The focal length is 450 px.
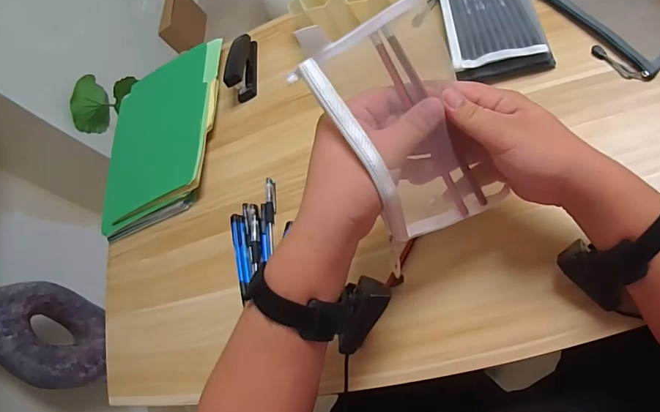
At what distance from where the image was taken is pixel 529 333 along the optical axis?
0.389m

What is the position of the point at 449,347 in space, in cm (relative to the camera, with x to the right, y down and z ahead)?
(11.4, 14.1, 41.7)

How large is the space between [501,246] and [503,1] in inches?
12.24

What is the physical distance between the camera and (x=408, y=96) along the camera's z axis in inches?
14.25

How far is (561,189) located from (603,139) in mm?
162

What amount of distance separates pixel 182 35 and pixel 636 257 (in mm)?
1806

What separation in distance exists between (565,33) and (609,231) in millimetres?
302

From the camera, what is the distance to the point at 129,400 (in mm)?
596

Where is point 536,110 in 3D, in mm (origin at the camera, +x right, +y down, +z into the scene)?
(156, -75, 316)

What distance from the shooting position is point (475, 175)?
1.257 feet

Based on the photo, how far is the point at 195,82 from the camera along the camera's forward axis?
28.49 inches

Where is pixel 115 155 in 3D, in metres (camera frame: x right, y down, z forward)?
(-0.407, -0.091, 0.777)

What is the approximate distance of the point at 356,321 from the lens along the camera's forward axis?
1.250ft

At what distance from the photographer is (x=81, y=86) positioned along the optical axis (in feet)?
4.067

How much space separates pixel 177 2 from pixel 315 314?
1989 millimetres

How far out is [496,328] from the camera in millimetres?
405

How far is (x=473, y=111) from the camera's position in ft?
1.115

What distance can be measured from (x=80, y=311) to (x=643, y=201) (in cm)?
141.3
